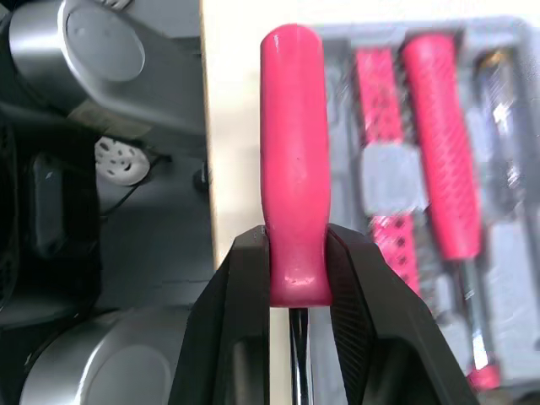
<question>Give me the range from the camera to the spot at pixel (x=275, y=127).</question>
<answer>93 mm.</answer>
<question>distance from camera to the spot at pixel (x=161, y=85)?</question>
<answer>264 mm.</answer>
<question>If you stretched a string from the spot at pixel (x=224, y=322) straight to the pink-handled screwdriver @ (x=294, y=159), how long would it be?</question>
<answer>47 mm.</answer>
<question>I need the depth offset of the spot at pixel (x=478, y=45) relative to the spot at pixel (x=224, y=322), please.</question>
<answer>91 mm.</answer>
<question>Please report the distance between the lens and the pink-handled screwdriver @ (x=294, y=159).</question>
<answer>90 mm.</answer>
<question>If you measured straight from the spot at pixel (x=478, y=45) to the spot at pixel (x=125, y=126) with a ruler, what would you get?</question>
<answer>236 mm.</answer>
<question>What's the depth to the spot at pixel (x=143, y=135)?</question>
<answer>276 mm.</answer>
